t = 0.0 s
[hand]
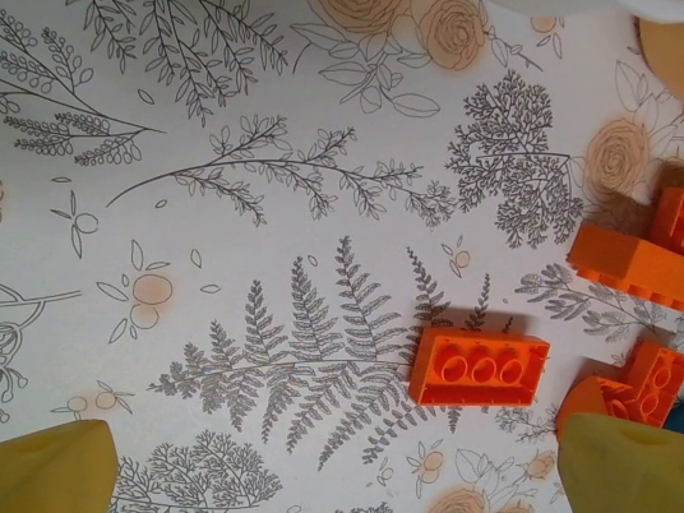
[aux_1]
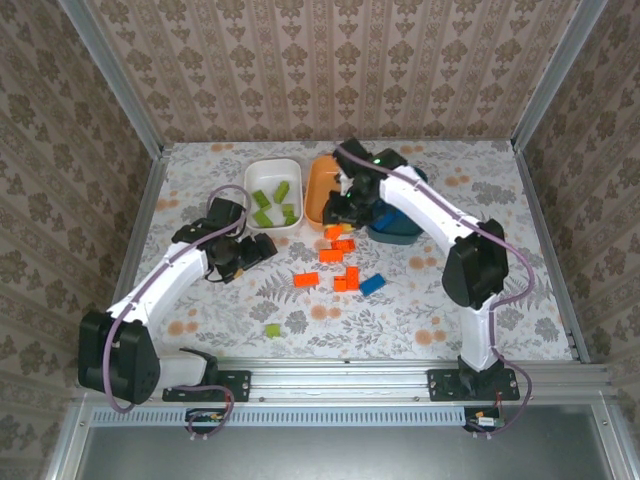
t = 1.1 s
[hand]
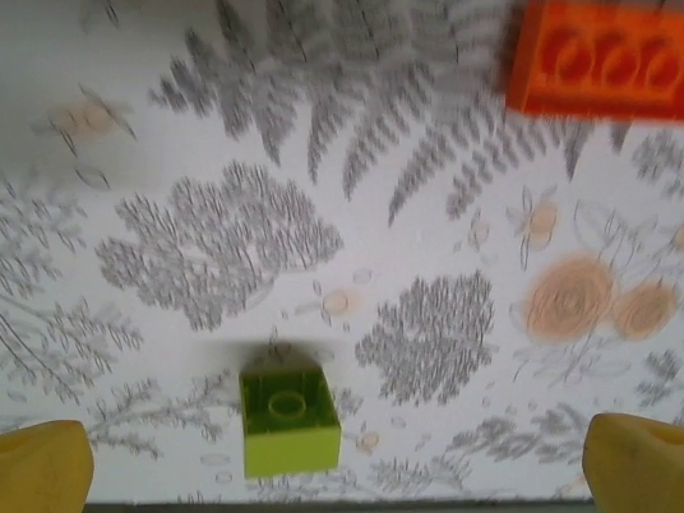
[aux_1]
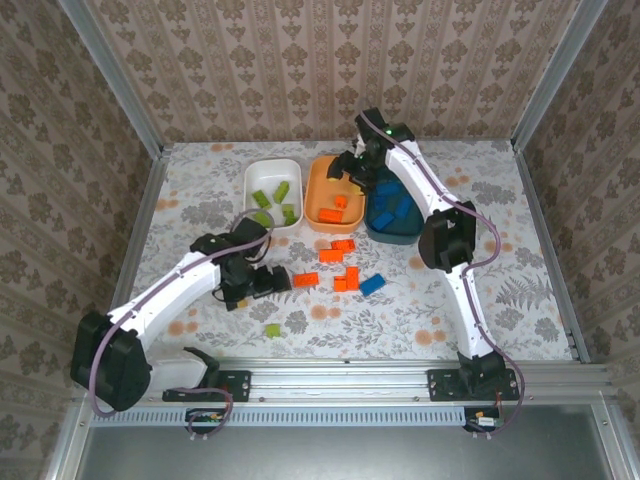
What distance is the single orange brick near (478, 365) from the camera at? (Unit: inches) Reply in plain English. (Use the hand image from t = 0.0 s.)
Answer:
Close to 8.8 in.
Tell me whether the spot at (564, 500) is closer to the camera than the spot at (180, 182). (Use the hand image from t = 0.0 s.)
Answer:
No.
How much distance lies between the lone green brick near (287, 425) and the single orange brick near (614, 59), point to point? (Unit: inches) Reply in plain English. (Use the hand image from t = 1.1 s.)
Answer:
6.0 in or so.
